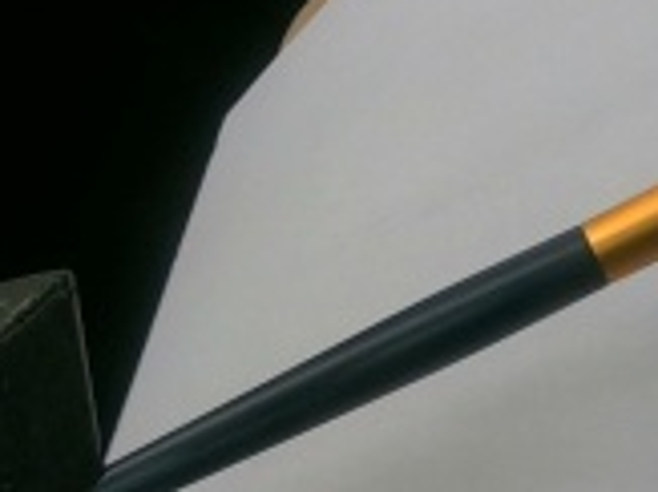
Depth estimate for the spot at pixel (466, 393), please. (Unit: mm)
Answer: Depth: 237 mm.
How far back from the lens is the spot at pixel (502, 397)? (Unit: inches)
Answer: Its depth is about 8.7 in.
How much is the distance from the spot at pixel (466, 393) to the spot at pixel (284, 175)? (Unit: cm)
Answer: Close to 25.1 cm.
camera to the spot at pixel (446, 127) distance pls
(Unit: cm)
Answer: About 32.7 cm.
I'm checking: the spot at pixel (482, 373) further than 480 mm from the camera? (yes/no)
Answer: No.
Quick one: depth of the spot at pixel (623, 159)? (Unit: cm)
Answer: The depth is 22.3 cm.
